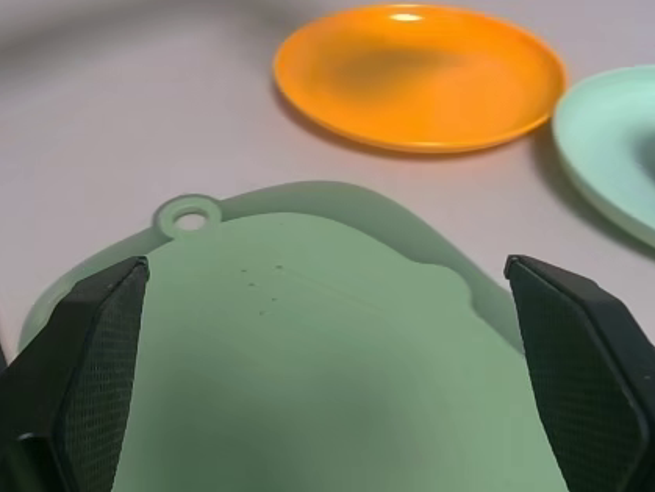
(1) Which is the closer of the two, the spot at x=486, y=452 or the spot at x=638, y=49?
[A] the spot at x=638, y=49
[B] the spot at x=486, y=452
Solution: B
(2) Which is the closer of the two, the spot at x=588, y=417 or the spot at x=460, y=236?
[A] the spot at x=460, y=236
[B] the spot at x=588, y=417
Solution: B
(3) Which is the closer of the two, the spot at x=135, y=439 or the spot at x=266, y=202?
[A] the spot at x=135, y=439
[B] the spot at x=266, y=202
Solution: A
(4) Along the viewing direction, how far away is the spot at x=507, y=316?
[A] 11.5in
[B] 5.4in
[C] 52.2in
[D] 24.5in
Solution: A
(5) How much is the distance from the spot at x=486, y=452 to the spot at x=266, y=202?
[A] 3.3in
[B] 6.8in
[C] 1.6in
Solution: B
(6) I'd like to know the distance between the spot at x=460, y=236 and the spot at x=638, y=49.
[A] 10.5in
[B] 15.4in
Solution: A
